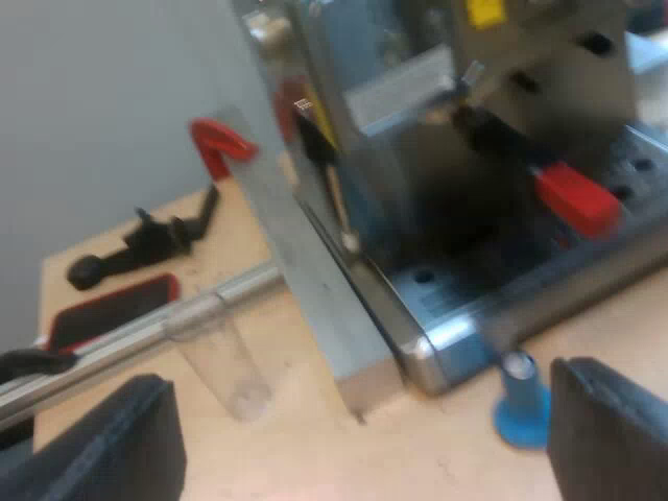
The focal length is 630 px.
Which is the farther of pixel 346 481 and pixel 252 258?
pixel 252 258

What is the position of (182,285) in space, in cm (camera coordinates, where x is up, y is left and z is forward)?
(-2.1, 17.8, 70.6)

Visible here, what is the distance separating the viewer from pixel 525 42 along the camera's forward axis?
1.283 ft

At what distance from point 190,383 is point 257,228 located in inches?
8.60

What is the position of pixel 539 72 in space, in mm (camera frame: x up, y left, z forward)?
(167, -169, 549)

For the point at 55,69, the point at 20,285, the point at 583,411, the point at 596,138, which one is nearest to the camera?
the point at 583,411

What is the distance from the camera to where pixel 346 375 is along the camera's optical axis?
49.6 cm

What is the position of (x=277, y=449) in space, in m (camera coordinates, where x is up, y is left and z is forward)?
(-0.150, 0.053, 0.520)

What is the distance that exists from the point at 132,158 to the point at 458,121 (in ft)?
2.380

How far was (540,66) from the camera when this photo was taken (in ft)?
1.794

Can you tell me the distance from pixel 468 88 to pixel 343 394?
252 mm

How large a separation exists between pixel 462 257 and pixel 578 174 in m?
0.191

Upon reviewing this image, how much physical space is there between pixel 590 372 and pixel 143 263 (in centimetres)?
70.5

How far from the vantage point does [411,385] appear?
52.7 centimetres

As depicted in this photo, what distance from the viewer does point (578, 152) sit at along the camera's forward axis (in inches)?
23.66

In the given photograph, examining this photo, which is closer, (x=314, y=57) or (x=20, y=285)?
(x=314, y=57)

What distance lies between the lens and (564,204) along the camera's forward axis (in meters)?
0.352

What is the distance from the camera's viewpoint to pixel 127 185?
3.416 ft

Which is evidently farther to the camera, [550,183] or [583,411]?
[550,183]

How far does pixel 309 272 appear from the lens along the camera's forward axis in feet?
1.946

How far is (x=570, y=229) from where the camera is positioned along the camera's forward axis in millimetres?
534

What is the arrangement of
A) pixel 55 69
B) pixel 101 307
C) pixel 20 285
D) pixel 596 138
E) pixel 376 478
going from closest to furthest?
pixel 376 478 → pixel 596 138 → pixel 101 307 → pixel 55 69 → pixel 20 285

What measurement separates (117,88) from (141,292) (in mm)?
426
